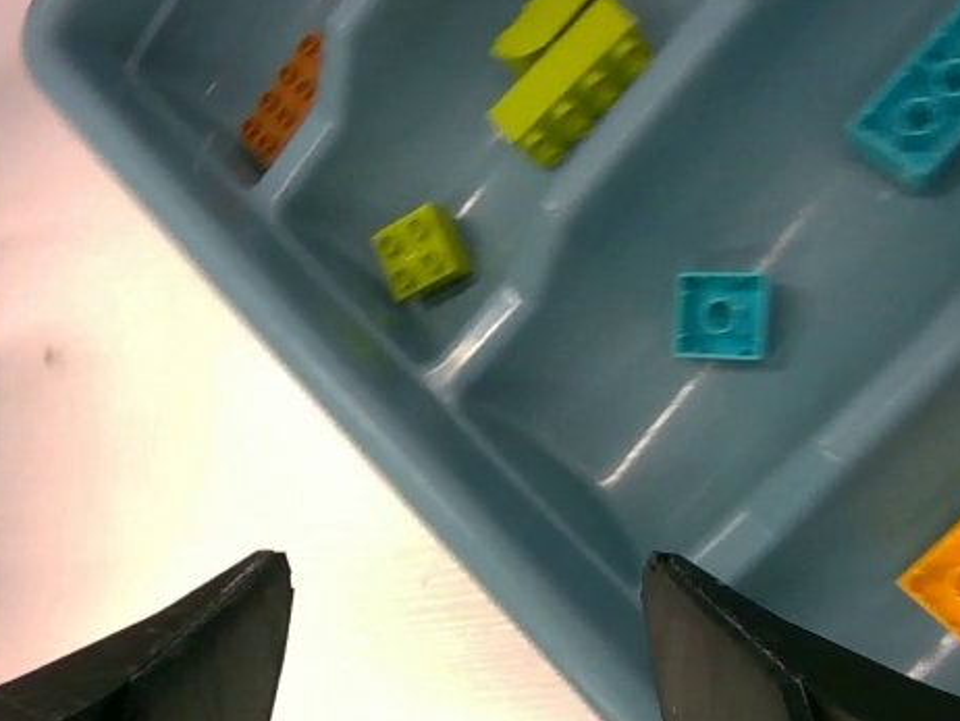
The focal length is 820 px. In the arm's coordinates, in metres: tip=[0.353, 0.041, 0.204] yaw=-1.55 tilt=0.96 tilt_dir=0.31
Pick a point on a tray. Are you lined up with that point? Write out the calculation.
Tray: at (491, 530)
Going straight down, the gripper lands at: (659, 526)
Error right in the image ~ -0.041 m
Error up in the image ~ 0.002 m
Image right, in the arm's axes = (cos(yaw), sin(yaw)) = (cos(-1.55), sin(-1.55)) = (0.021, -1.000)
Image up, in the arm's axes = (-sin(yaw), cos(yaw)) = (1.000, 0.021)
Move = error right * image right + error up * image up = -0.041 * (0.021, -1.000) + 0.002 * (1.000, 0.021) = (0.001, 0.041) m
Target = tip + move = (0.353, 0.041) + (0.001, 0.041) = (0.354, 0.082) m
Distance to move = sqrt(0.001**2 + 0.041**2) = 0.041 m
Lined up (within 0.02 m)? 0.041 >= 0.02, so no
